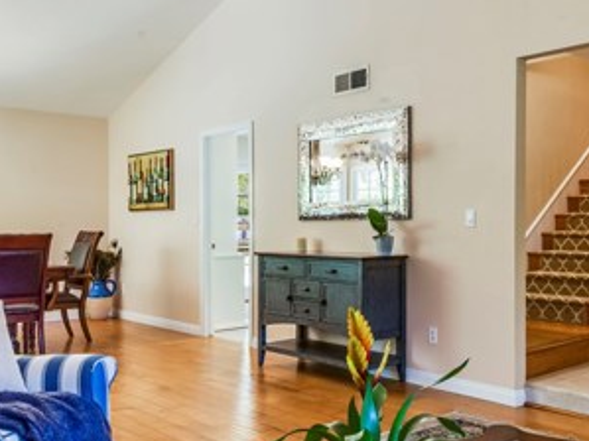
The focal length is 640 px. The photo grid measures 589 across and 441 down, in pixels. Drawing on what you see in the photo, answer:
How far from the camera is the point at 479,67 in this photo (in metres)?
4.07

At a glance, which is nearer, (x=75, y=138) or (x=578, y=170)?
(x=578, y=170)

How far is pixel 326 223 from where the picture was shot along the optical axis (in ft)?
17.0

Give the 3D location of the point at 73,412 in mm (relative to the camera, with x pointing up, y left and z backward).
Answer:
(-693, 785, -2339)

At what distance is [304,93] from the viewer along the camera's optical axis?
17.7ft

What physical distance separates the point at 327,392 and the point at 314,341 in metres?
1.02

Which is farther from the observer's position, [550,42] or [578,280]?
[578,280]

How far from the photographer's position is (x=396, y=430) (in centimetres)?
109

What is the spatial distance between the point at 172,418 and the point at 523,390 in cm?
213

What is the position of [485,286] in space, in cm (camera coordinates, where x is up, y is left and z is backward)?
(-42, -123, -400)

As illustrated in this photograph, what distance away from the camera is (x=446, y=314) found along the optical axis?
425cm

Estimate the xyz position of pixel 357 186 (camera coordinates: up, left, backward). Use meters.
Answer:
(0.26, -0.49, -4.89)

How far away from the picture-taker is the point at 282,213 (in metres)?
5.62

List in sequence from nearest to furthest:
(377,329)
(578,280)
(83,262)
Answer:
1. (377,329)
2. (578,280)
3. (83,262)

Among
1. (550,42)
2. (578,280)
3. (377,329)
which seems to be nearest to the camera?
(550,42)

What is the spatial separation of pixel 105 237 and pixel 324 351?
14.3ft

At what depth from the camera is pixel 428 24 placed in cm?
441

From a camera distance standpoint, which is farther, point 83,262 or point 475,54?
point 83,262

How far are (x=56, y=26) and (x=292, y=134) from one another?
97.9 inches

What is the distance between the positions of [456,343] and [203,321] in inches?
125

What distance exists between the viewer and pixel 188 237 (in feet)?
22.6

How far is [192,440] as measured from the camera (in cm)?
333

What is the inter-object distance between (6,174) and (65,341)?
2.18 meters
